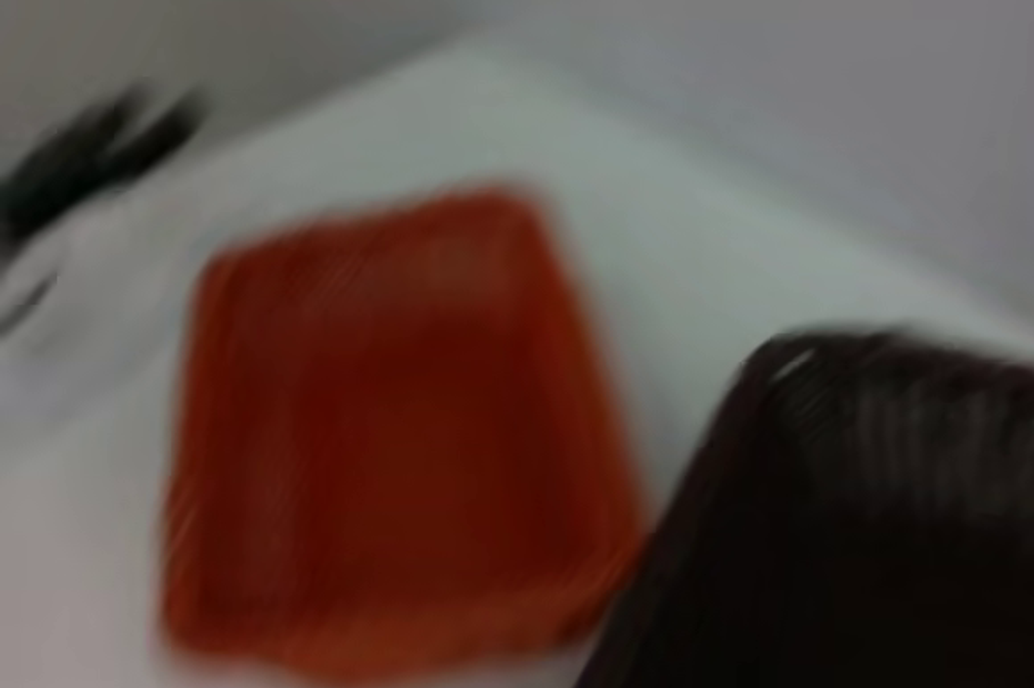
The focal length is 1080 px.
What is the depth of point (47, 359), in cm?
73.1
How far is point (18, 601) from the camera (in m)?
0.572
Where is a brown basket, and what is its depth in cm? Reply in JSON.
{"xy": [892, 567], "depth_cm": 49.9}
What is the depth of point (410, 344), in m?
0.668
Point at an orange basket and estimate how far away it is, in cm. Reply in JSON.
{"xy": [384, 430], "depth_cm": 61.9}
